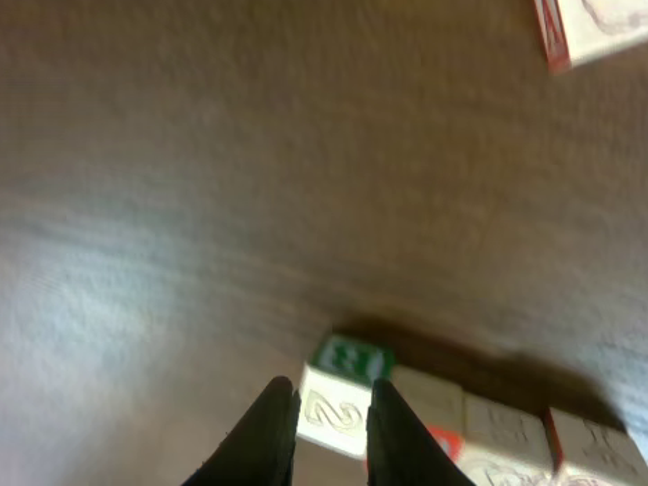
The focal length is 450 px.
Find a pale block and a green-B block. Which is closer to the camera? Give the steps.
Pale block: pixel (506, 459), depth ≈ 15.0 cm
Green-B block: pixel (349, 359), depth ≈ 17.4 cm
Comparison: 15.0 < 17.4
Answer: pale block
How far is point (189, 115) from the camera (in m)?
0.182
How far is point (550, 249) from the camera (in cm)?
15.8
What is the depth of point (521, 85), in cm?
14.7
